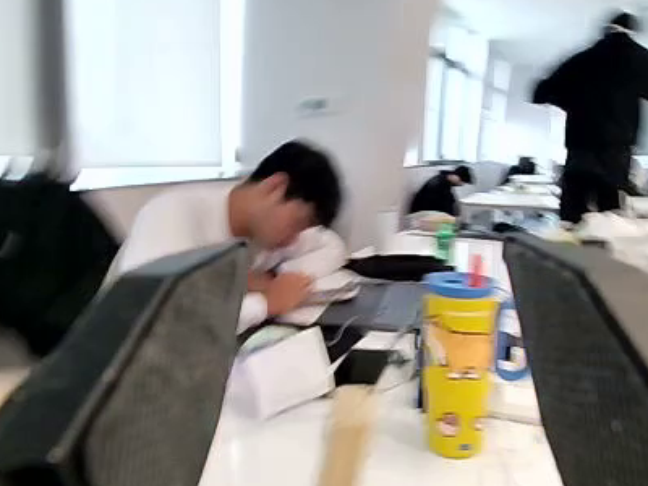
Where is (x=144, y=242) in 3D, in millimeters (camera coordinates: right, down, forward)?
(-360, -2, 1026)

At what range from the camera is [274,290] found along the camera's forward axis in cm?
110.4

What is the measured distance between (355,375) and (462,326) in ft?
0.933

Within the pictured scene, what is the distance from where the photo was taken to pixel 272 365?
27.77 inches

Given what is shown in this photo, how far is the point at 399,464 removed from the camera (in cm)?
57.4

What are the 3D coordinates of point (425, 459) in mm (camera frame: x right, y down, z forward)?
(121, 257, 582)

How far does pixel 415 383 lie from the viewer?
2.534ft

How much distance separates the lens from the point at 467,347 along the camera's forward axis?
54.7cm

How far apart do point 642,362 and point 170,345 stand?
0.200 feet

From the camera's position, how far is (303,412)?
69.7 cm

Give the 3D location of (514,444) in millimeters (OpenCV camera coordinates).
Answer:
(235, 249, 597)

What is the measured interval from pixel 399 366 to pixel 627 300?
2.588 feet

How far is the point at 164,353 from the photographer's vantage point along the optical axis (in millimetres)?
69

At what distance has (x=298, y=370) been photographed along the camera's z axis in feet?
2.370

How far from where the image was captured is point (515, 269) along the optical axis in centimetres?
9.1
